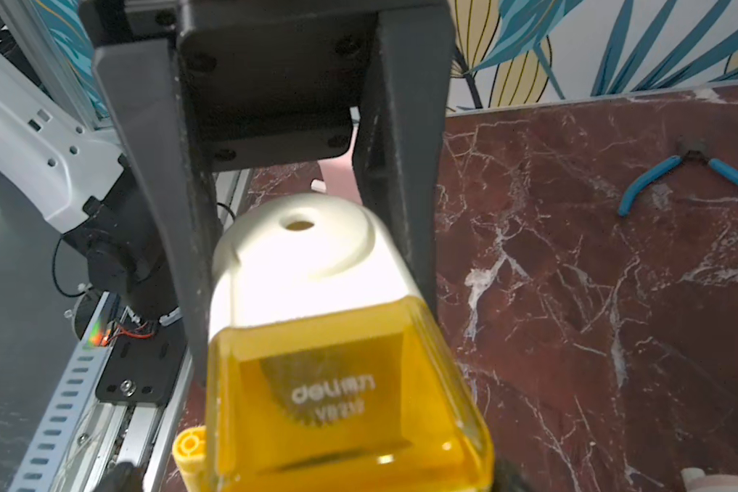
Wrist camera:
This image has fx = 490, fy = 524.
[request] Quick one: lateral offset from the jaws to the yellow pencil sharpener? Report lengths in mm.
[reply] right: 4
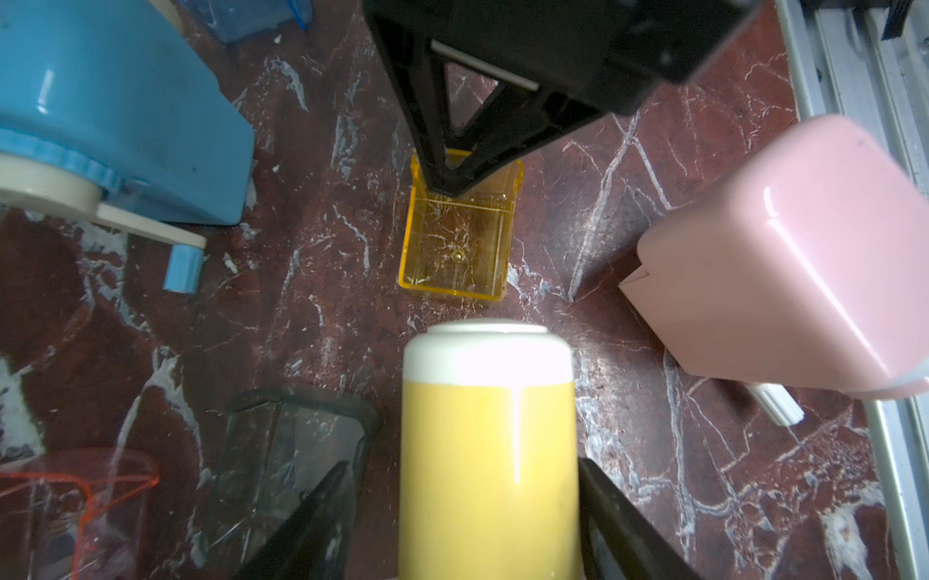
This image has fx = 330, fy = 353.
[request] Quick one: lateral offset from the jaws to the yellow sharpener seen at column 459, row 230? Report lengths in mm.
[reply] left: 2
